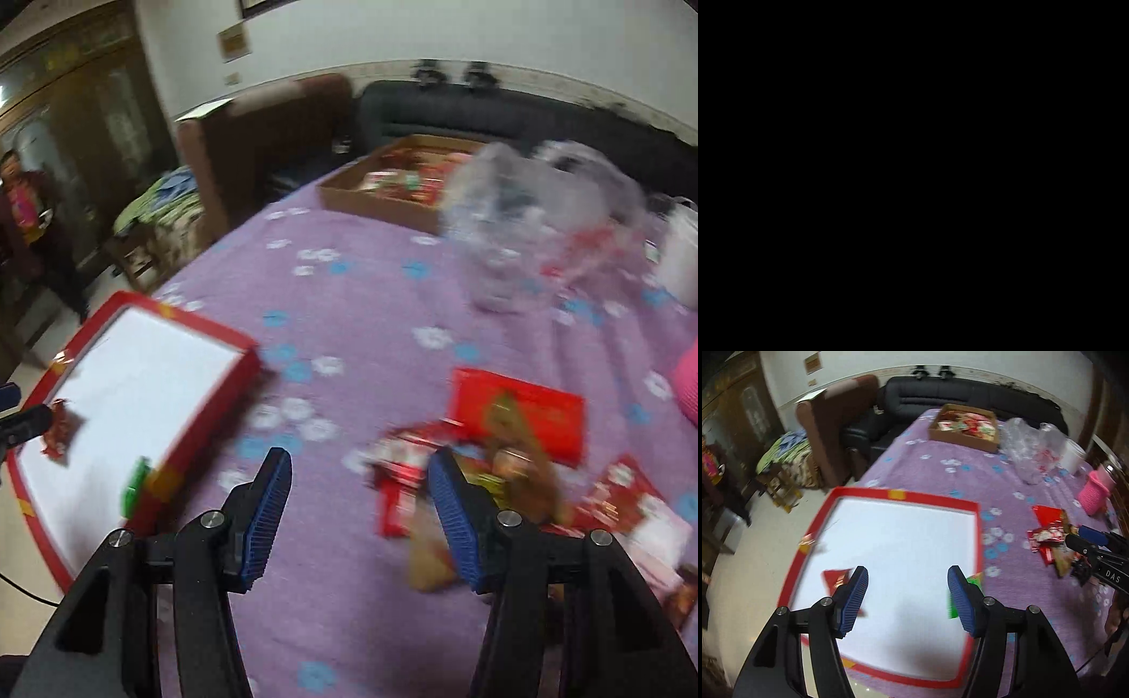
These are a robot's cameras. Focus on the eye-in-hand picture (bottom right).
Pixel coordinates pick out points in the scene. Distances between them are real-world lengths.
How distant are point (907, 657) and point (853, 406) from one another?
161.2cm

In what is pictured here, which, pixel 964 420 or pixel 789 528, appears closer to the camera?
pixel 964 420

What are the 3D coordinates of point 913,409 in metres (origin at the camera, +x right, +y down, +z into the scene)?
(0.053, -1.046, 1.210)

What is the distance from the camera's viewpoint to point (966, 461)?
0.36 meters

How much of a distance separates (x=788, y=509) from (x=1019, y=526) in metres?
1.83

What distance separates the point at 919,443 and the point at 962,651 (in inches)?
17.96

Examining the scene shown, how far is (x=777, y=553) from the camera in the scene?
3.726ft

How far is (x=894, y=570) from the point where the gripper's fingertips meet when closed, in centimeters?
9.2

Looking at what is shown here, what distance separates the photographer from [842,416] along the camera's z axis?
1.05m

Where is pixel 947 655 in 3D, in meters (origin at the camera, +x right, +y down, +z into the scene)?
(0.047, 0.156, 0.149)

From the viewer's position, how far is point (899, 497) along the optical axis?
27.2 centimetres

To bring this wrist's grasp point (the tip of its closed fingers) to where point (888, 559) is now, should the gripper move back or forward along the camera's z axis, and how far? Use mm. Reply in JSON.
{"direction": "forward", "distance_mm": 96}

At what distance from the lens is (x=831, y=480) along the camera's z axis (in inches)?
53.97

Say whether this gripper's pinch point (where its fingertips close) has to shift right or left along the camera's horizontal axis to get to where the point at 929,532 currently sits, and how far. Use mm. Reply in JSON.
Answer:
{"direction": "right", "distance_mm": 34}

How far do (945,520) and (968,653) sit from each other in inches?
7.81

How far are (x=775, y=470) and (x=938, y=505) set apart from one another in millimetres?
1615

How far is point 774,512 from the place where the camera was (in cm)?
142.7

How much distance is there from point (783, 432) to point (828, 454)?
2.15 m

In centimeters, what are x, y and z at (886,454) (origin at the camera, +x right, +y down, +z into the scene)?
(-5.5, -17.8, 38.2)

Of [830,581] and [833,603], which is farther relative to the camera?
[830,581]

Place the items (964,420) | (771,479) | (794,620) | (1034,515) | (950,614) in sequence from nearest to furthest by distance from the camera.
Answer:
(794,620)
(950,614)
(1034,515)
(964,420)
(771,479)

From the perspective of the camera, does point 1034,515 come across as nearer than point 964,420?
Yes

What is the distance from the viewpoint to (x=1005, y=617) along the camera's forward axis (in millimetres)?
63

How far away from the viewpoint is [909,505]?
0.28 meters

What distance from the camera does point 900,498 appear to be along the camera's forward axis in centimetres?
27.3

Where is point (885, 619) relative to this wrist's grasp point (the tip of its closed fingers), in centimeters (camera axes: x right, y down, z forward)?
(-2.8, 8.1, 4.9)

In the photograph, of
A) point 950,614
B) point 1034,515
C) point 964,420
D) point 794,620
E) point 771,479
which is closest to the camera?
point 794,620
